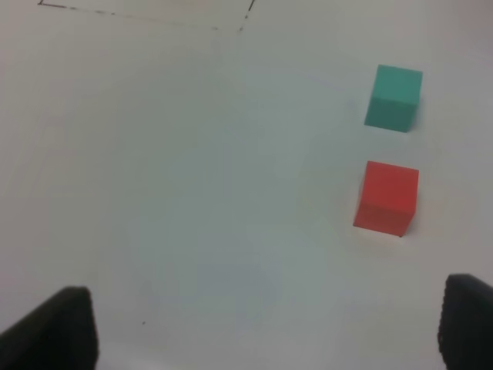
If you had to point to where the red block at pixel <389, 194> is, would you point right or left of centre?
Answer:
right
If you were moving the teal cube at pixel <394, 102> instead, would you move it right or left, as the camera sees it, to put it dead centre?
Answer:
left
